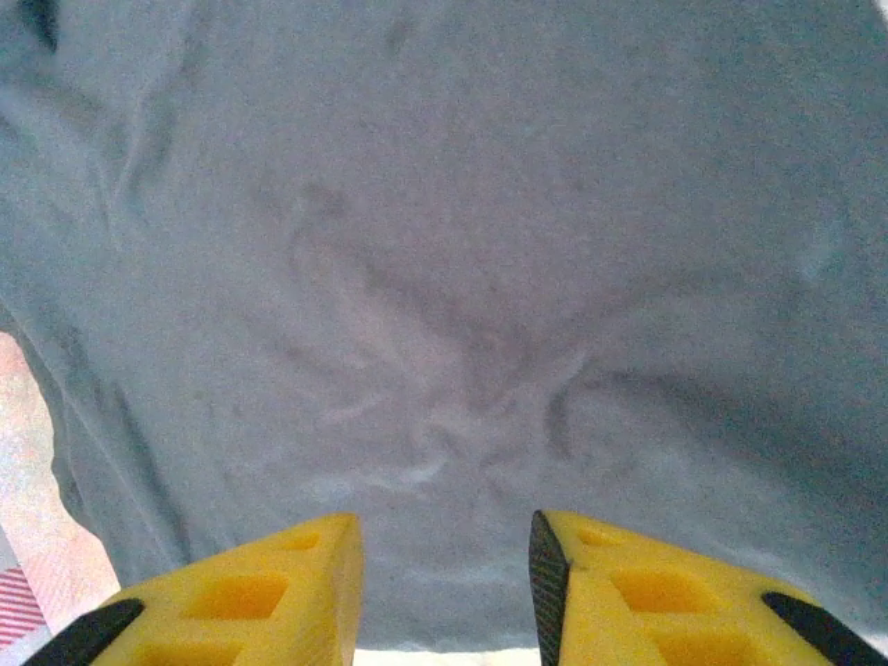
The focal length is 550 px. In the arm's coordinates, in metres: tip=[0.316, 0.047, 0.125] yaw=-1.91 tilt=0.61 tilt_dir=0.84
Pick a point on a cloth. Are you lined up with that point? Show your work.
Cloth: at (439, 269)
Going straight down, the gripper lands at: (627, 368)
Error right in the image ≈ -0.076 m
Error up in the image ≈ 0.029 m
Image right, in the arm's axes = (cos(yaw), sin(yaw)) = (cos(-1.91), sin(-1.91)) = (-0.333, -0.943)
Image up, in the arm's axes = (-sin(yaw), cos(yaw)) = (0.943, -0.333)
Move = error right × image right + error up × image up = -0.076 × (-0.333, -0.943) + 0.029 × (0.943, -0.333) = (0.053, 0.062) m
Goal = tip + move = (0.316, 0.047) + (0.053, 0.062) = (0.369, 0.109) m
Length of the move = √(0.053² + 0.062²) = 0.082 m
Lined up (within 0.02 m)? 0.082 ≥ 0.02, so no
